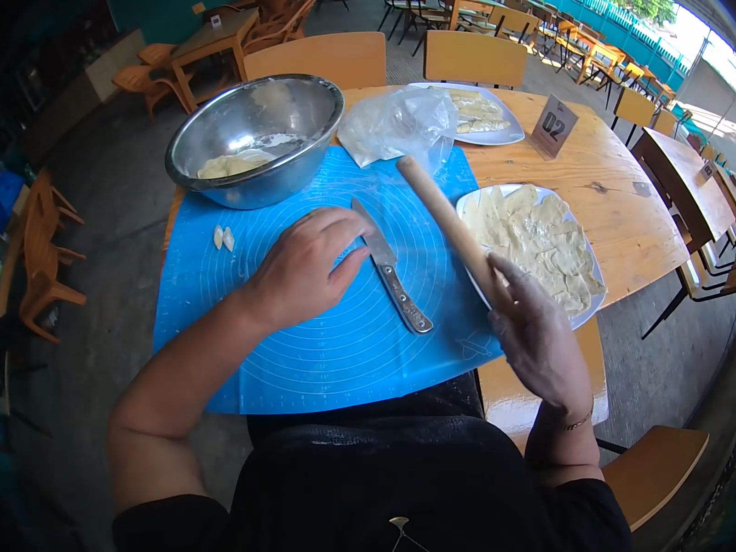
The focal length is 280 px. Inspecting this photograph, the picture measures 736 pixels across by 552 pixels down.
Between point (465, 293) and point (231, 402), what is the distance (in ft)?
1.04

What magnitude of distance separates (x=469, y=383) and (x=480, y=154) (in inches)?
16.44

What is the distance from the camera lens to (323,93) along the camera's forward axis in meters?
0.36

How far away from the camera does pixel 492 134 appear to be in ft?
1.53

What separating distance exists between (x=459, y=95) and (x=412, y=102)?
0.973ft

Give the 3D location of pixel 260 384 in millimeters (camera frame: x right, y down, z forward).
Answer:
(-125, 124, 292)

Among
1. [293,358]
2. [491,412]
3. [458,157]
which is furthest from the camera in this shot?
[491,412]

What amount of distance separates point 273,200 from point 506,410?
2.082 feet

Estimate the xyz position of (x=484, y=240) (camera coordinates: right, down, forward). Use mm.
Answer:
(159, -49, 364)

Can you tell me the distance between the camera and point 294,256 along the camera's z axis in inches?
8.74

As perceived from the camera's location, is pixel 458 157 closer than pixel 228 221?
No

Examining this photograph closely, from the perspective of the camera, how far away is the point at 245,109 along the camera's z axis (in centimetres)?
42.2

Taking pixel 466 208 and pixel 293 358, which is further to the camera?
pixel 466 208

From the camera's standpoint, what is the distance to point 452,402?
426mm

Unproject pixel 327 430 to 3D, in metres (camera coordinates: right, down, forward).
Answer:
(-0.043, 0.158, 0.257)

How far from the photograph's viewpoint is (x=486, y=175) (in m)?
0.42

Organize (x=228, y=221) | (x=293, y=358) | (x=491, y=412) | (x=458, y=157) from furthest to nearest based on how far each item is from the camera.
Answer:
(x=491, y=412) → (x=458, y=157) → (x=228, y=221) → (x=293, y=358)

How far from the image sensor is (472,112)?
45.7 centimetres

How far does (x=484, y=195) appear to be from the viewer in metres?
0.38

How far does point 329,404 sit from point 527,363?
8.29 inches

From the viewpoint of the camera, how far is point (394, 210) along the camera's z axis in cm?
38.8

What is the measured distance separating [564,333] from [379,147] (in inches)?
14.21

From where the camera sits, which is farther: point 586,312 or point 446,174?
point 446,174
